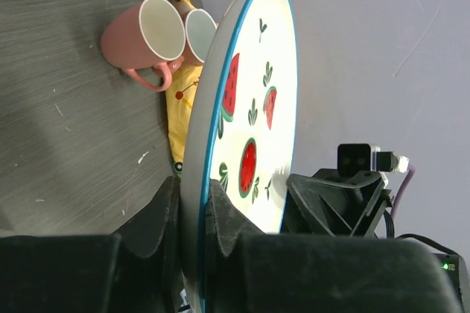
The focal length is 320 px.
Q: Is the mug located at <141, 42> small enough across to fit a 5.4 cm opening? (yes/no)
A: no
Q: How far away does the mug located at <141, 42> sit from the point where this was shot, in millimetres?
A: 395 mm
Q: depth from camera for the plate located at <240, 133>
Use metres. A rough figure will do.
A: 0.20 m
